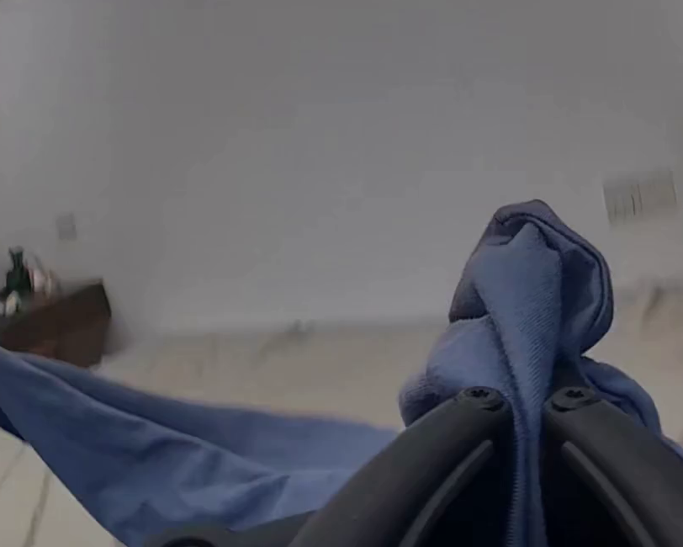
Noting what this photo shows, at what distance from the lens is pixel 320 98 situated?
128.9 cm

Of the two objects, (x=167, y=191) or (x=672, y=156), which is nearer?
(x=672, y=156)

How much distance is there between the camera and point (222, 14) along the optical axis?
135.8 centimetres

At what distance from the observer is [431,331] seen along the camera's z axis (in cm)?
122.0

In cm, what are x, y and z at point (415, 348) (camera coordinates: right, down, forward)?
(17.1, 18.2, 115.1)

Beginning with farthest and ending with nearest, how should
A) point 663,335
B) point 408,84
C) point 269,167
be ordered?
point 269,167 → point 408,84 → point 663,335

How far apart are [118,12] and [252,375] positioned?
1.37m

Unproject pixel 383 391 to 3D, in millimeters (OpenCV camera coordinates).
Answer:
(77, 246, 998)

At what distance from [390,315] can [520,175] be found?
554 millimetres

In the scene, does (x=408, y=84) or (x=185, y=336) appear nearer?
(x=408, y=84)

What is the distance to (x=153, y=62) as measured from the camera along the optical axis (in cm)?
153.2

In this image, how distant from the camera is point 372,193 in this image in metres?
1.30

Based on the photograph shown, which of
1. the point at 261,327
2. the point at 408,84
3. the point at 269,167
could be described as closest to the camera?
the point at 408,84

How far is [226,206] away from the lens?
1.54m

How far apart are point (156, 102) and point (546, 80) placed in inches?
50.74

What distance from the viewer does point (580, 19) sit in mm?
925

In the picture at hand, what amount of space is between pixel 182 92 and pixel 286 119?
429 millimetres

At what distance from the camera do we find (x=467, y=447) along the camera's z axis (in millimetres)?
82

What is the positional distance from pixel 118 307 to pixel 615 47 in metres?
2.05

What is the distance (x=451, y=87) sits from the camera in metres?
1.12

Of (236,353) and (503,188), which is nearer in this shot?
(503,188)

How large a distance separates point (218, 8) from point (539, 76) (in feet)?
3.34

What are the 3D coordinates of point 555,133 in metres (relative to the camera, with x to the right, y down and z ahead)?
(0.513, -0.339, 1.043)
